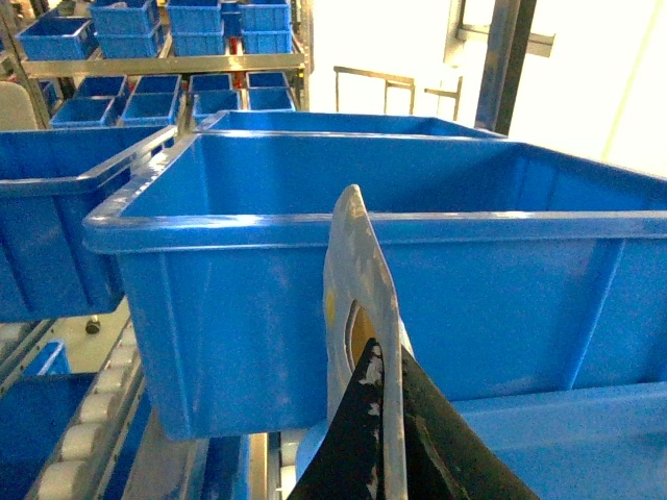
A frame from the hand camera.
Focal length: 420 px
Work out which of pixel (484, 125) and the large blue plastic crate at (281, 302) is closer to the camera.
The large blue plastic crate at (281, 302).
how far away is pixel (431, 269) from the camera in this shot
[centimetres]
~27.5 cm.
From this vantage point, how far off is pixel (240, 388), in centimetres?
~28.9 cm.
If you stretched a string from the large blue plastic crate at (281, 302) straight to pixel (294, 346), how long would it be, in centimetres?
~3.5 cm.
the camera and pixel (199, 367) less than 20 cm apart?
No.
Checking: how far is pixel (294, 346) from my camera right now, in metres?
~0.280 m.
